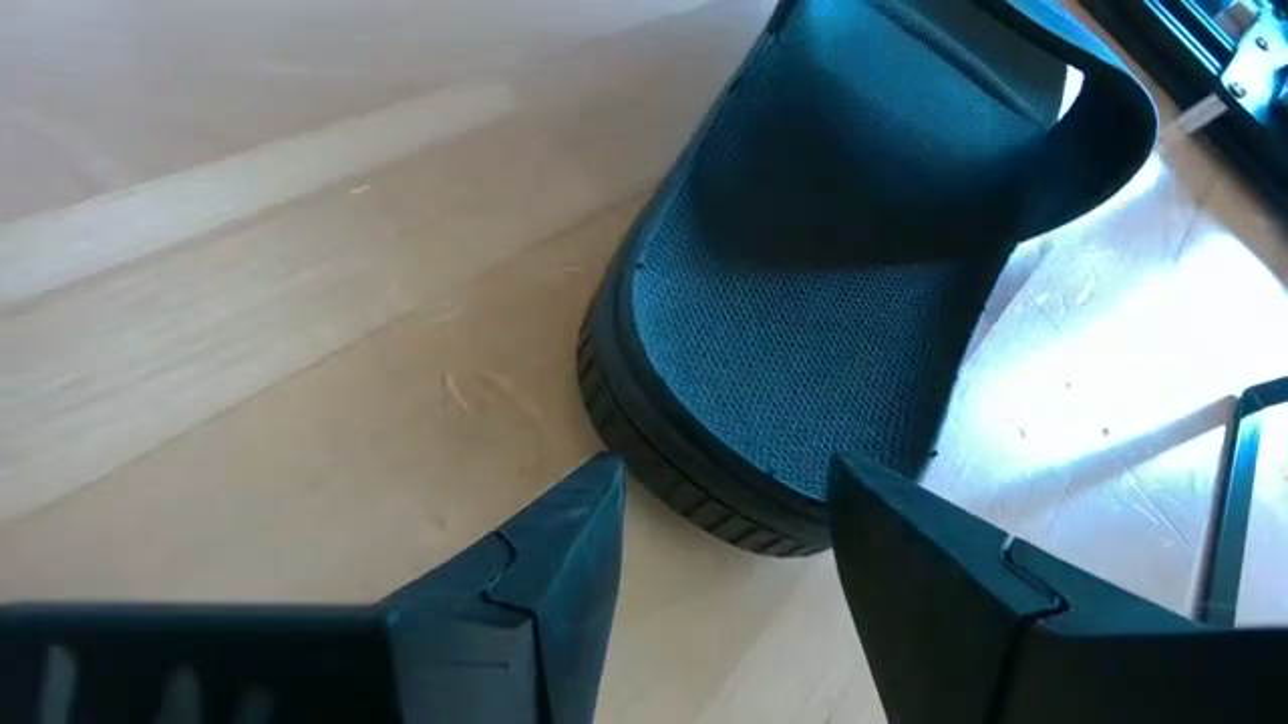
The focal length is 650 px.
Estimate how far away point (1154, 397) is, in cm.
23.4
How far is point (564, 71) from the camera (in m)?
0.18
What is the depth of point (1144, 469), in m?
0.21
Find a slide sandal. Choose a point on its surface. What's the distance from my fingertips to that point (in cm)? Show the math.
Where the fingertips would meet: at (710, 482), depth ≈ 11.0 cm
Slide sandal: at (826, 363), depth ≈ 13.9 cm
Ahead = object depth - fingertip depth = 13.9 - 11.0 = 2.9 cm
Right of the fingertips ≈ 2.8 cm
Down from the fingertips ≈ -2.0 cm
Straight-line distance = √(ahead² + right² + down²) = √(2.9² + 2.8² + (-2.0)²) = 4.5 cm
